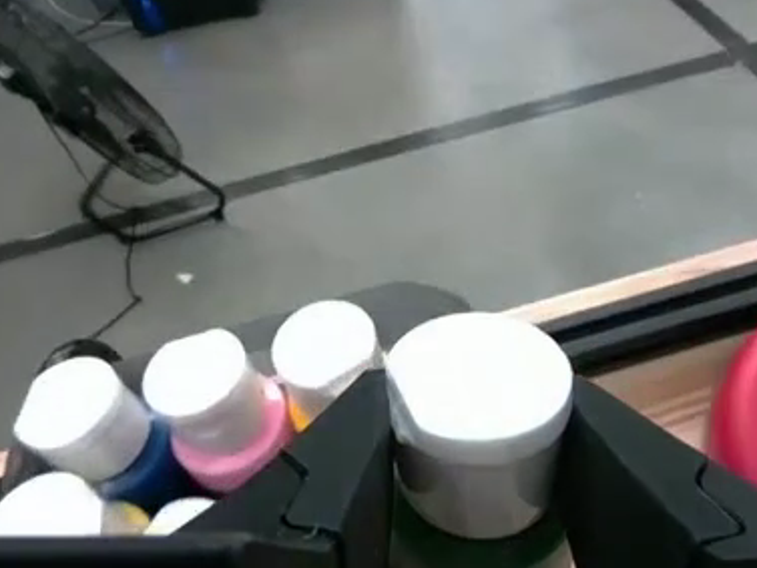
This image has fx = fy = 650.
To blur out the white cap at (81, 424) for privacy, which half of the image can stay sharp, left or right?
right
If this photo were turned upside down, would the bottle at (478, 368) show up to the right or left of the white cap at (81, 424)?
left
